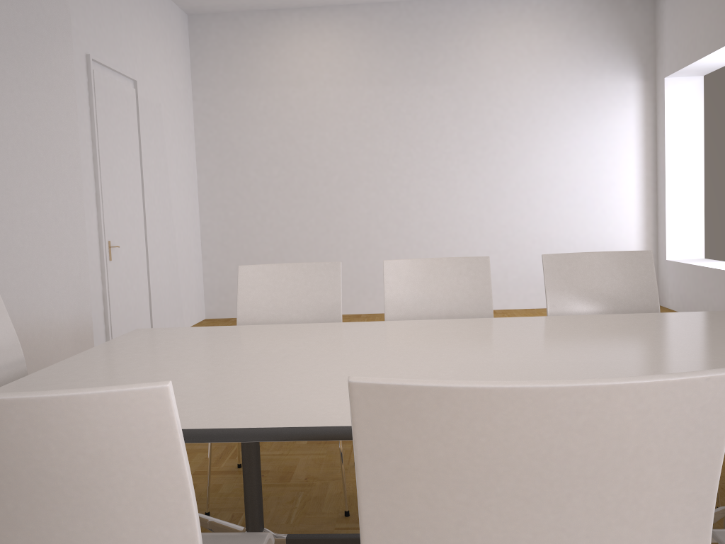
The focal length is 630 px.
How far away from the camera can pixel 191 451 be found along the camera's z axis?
10.2 feet

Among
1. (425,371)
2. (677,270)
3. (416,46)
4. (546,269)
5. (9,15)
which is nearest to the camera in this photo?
(425,371)

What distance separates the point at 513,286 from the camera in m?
7.13

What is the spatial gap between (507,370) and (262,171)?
598cm

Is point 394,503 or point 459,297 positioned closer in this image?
point 394,503

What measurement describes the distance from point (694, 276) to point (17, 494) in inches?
254

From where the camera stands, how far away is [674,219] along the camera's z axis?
6.74 m

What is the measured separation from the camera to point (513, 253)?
7.11 m

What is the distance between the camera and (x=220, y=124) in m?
7.23

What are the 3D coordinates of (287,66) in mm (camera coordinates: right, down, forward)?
(-848, -2179, 7130)

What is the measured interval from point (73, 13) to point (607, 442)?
16.4 feet

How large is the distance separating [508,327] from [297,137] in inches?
213

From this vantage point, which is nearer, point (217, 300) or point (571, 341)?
point (571, 341)

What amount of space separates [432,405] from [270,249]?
6636 millimetres

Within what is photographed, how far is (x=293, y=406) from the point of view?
1.36 meters

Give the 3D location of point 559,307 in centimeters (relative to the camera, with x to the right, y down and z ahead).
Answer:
(85, 21, 272)

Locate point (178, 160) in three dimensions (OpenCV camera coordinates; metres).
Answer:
(-1.97, -1.05, 6.69)

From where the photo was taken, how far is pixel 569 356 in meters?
1.71

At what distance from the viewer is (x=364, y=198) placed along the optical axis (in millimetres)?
7174

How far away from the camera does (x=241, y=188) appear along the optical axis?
7264 millimetres

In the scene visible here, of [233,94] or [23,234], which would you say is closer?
[23,234]

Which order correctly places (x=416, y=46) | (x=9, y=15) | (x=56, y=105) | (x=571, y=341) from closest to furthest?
(x=571, y=341) < (x=9, y=15) < (x=56, y=105) < (x=416, y=46)

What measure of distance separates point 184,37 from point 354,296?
11.5 feet
